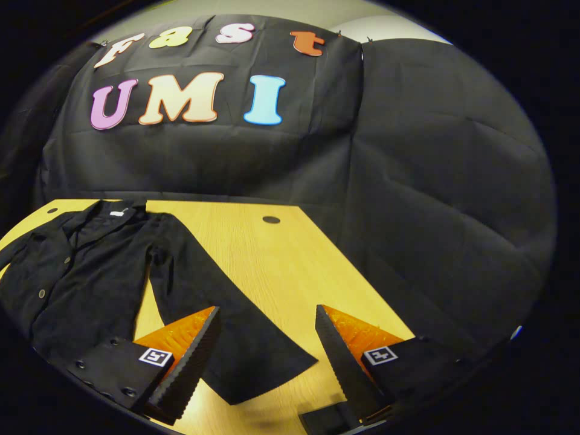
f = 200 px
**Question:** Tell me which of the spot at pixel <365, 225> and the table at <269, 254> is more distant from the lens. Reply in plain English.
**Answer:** The spot at pixel <365, 225>, I'd say.

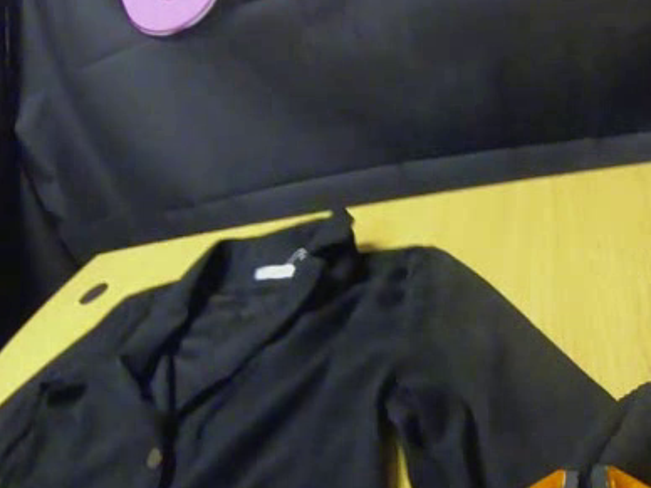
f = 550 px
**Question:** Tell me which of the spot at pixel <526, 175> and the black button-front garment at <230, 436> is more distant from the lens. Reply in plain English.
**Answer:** The spot at pixel <526, 175>, I'd say.

